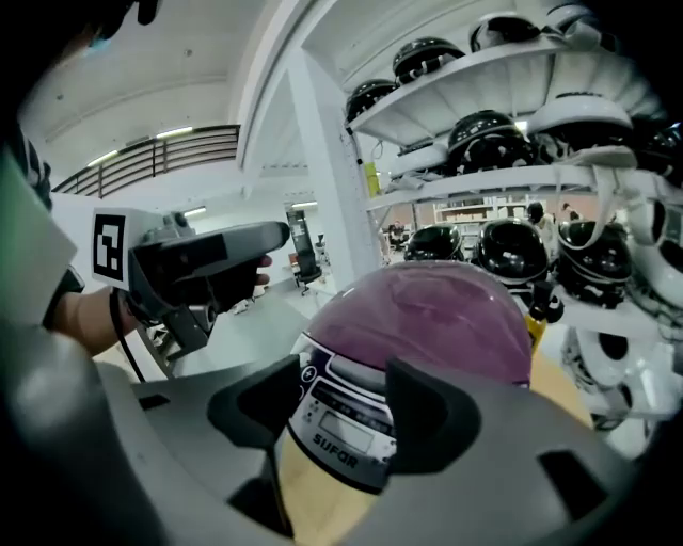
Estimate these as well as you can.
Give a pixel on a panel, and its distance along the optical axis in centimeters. 342,421, 9 centimeters
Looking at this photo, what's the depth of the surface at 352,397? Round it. 10 centimeters, roughly.
